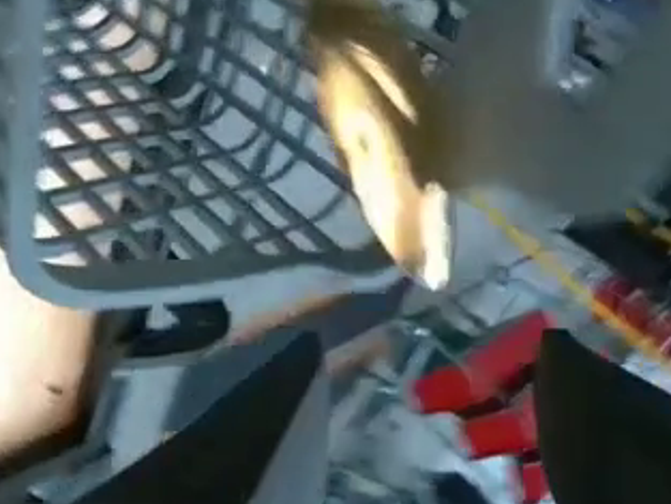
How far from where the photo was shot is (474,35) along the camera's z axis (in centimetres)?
14.5

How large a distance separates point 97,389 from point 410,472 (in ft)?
11.474

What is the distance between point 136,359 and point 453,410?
332.9 cm

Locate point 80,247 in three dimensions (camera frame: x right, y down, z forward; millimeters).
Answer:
(-53, -1, 145)

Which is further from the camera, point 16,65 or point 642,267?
point 642,267

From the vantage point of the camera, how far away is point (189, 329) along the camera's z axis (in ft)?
1.309

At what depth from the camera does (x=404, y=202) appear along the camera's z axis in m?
0.158

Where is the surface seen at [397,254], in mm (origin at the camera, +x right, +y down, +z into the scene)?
(15, 0, 162)

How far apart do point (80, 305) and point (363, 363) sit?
346.4 centimetres

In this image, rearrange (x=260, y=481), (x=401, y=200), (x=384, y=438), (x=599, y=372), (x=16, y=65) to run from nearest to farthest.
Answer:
(x=260, y=481), (x=599, y=372), (x=16, y=65), (x=401, y=200), (x=384, y=438)

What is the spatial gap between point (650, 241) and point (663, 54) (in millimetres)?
2735

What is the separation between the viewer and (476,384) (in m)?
3.469

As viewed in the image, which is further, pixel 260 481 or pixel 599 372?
pixel 599 372

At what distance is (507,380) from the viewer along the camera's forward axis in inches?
135.07

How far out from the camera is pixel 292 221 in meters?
0.172

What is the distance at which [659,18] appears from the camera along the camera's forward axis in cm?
12.2

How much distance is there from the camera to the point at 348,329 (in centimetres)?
311.3

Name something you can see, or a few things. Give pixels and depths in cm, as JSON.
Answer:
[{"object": "gold spoon", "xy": [384, 170], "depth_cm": 15.7}]
